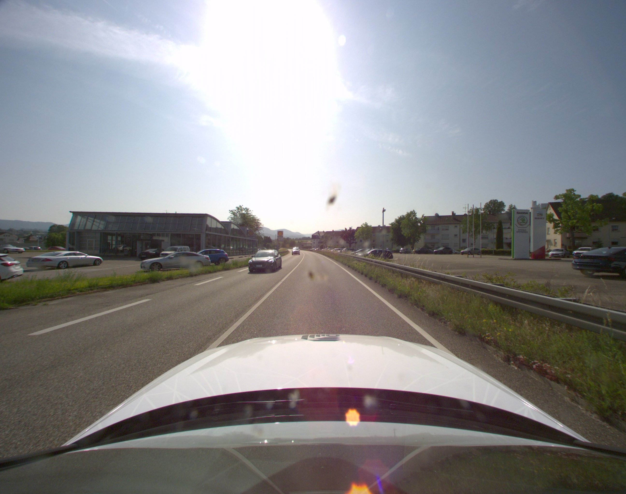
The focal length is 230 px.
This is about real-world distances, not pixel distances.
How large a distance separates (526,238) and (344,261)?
23769 millimetres

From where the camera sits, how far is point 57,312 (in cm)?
626

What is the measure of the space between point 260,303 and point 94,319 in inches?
150

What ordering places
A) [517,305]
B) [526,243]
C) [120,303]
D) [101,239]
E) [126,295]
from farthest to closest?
[101,239] > [526,243] > [126,295] > [120,303] > [517,305]

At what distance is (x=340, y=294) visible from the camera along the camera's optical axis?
25.5 ft

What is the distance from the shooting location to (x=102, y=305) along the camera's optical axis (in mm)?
7072

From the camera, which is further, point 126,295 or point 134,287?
point 134,287

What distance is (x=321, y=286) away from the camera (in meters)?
9.24

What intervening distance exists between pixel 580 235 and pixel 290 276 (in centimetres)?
6381

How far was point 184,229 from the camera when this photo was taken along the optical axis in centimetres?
3543

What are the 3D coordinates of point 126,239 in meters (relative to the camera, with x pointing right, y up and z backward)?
(-27.85, 0.88, -34.15)

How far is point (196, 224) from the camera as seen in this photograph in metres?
35.7

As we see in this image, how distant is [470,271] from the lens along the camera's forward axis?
16077mm

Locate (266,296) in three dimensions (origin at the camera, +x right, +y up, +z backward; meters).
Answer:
(-1.67, -1.64, -7.65)

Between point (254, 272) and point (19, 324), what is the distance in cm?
1060

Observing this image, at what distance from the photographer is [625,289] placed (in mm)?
8604

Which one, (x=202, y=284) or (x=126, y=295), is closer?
(x=126, y=295)

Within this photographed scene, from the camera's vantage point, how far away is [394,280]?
8.57m

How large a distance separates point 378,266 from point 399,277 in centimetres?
369

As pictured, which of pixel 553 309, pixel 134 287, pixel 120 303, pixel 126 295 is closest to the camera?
pixel 553 309

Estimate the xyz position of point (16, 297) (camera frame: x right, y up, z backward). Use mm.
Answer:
(-9132, -1540, -7114)

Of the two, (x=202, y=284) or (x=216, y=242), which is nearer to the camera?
(x=202, y=284)

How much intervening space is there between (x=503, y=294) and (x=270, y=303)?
5301 mm
